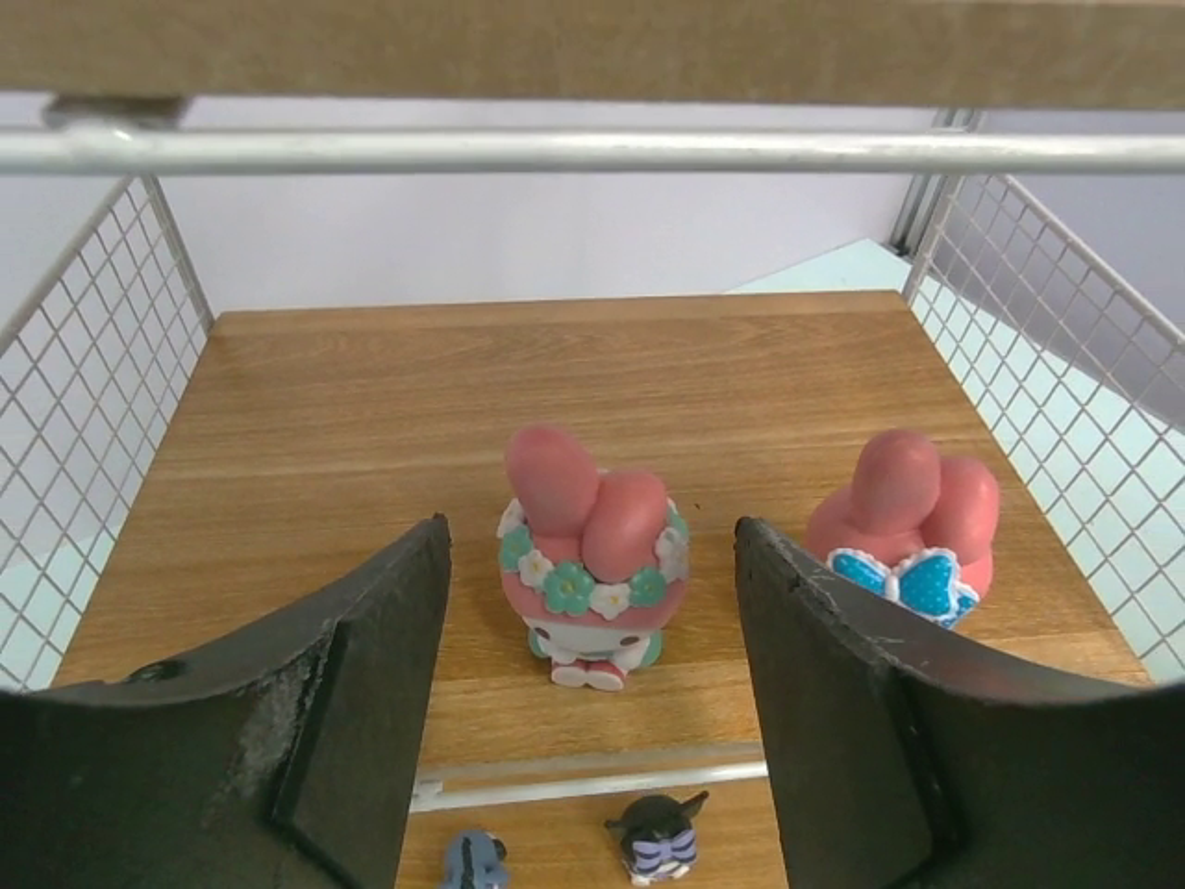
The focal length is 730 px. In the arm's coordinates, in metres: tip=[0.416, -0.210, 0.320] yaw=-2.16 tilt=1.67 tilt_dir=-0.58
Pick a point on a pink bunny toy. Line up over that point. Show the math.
Pink bunny toy: at (595, 538)
Going straight down, the gripper lands at: (589, 536)
Offset right in the image: about 0.001 m
Offset up in the image: about -0.001 m
Image right, in the arm's axes = (cos(yaw), sin(yaw)) = (cos(-2.16), sin(-2.16)) = (-0.556, -0.831)
Image up, in the arm's axes = (-sin(yaw), cos(yaw)) = (0.831, -0.556)
Move = offset right * image right + offset up * image up = 0.001 * (-0.556, -0.831) + (-0.001) * (0.831, -0.556) = (-0.001, 0.000) m
Goal = tip + move = (0.416, -0.210) + (-0.001, 0.000) = (0.415, -0.210) m
Length of the move = sqrt((-0.001)^2 + 0.000^2) = 0.001 m
Already lined up (within 0.02 m)? 0.001 < 0.02, so yes
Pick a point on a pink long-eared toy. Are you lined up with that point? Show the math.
Pink long-eared toy: at (908, 532)
Going straight down, the gripper lands at: (589, 536)
Offset right in the image: about 0.069 m
Offset up in the image: about 0.005 m
Image right, in the arm's axes = (cos(yaw), sin(yaw)) = (cos(-2.16), sin(-2.16)) = (-0.556, -0.831)
Image up, in the arm's axes = (-sin(yaw), cos(yaw)) = (0.831, -0.556)
Move = offset right * image right + offset up * image up = 0.069 * (-0.556, -0.831) + 0.005 * (0.831, -0.556) = (-0.034, -0.060) m
Goal = tip + move = (0.416, -0.210) + (-0.034, -0.060) = (0.382, -0.270) m
Length of the move = sqrt((-0.034)^2 + (-0.060)^2) = 0.069 m
Lined up (within 0.02 m)? 0.069 >= 0.02, so no
